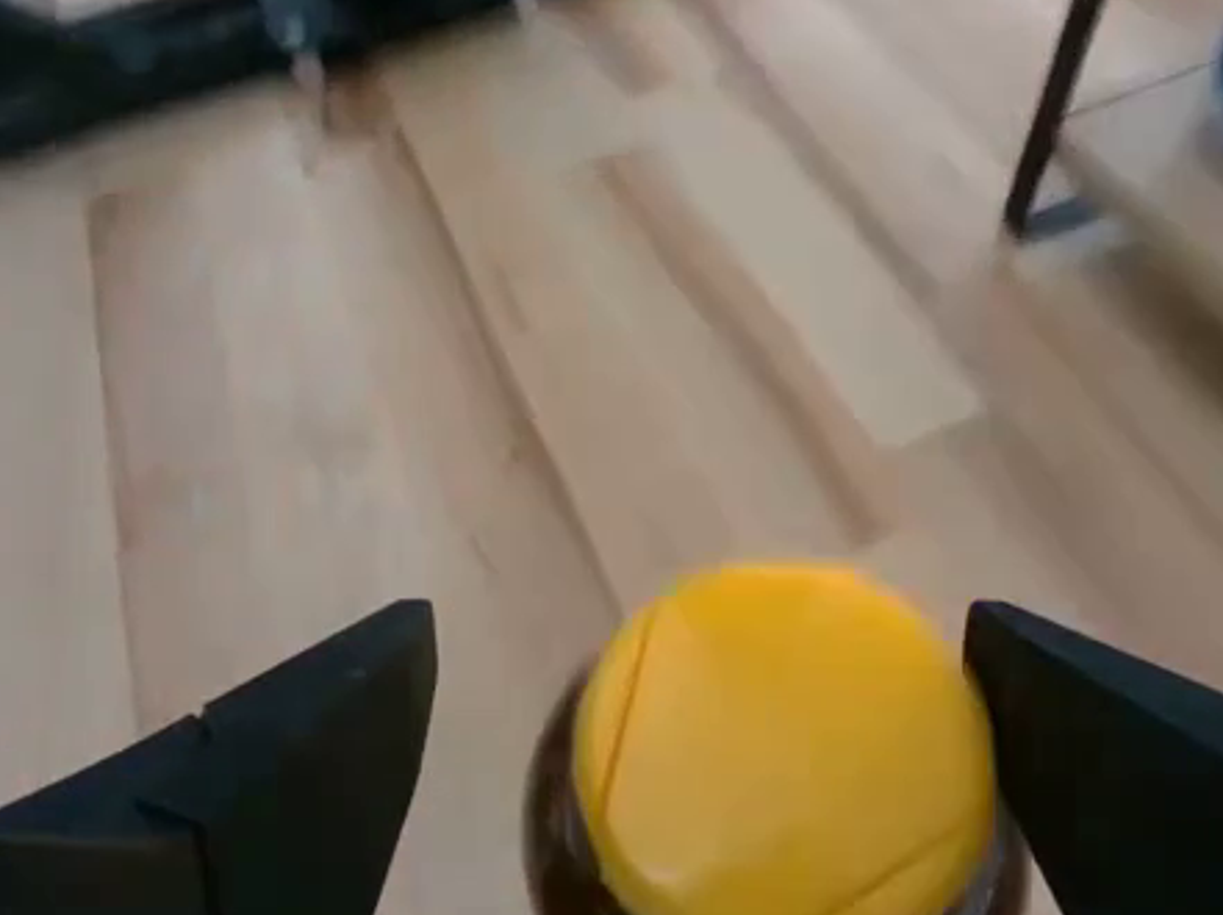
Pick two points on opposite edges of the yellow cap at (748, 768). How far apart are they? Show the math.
True size ~ 4.5 cm
Opposite edges: (575, 768), (991, 768)
Size in pixels = 991 - 575 = 416 px
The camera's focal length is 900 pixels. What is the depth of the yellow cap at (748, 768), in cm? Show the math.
Depth = focal length * true size / size in pixels = 900 * 4.5 / 416 = 9.7 cm
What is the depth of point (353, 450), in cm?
30.0
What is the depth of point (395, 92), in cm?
41.0
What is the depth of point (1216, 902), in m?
0.068
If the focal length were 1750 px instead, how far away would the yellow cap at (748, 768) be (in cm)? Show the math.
Depth = focal length * true size / size in pixels = 1750 * 4.5 / 416 = 18.9 cm
